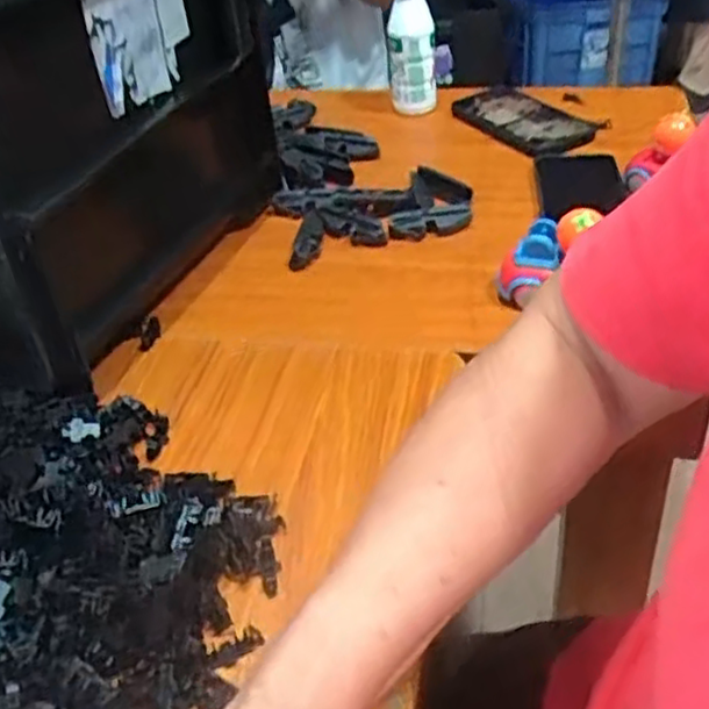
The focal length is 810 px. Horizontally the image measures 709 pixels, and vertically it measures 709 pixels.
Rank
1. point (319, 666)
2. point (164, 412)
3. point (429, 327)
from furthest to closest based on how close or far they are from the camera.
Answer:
point (429, 327), point (164, 412), point (319, 666)

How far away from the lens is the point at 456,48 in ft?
7.182

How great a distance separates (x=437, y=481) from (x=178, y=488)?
0.695 ft

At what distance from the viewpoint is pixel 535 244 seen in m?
0.594

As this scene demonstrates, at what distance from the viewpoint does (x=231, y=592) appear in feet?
1.440

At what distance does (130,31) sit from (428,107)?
0.452m

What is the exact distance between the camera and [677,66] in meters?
2.517

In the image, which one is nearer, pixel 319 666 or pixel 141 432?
pixel 319 666

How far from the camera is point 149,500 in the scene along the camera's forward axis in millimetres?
472

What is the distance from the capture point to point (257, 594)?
1.431 ft

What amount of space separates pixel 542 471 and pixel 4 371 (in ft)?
1.272

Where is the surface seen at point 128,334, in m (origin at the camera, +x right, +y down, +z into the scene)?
(-0.174, -0.016, 0.630)

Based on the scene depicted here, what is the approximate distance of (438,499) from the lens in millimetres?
320

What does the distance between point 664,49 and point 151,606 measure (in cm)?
261.1

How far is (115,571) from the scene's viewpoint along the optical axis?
420 millimetres

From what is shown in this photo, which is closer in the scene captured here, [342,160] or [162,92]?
[162,92]

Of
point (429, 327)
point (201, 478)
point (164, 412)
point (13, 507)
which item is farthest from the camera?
point (429, 327)

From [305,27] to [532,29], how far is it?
137.2 centimetres

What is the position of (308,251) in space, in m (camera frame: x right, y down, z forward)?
(-0.039, -0.088, 0.688)

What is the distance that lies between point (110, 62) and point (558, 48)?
7.072ft

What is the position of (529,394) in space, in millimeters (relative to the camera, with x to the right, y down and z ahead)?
(76, 17, 347)

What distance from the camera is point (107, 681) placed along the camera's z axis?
389 mm

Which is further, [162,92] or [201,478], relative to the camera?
[162,92]
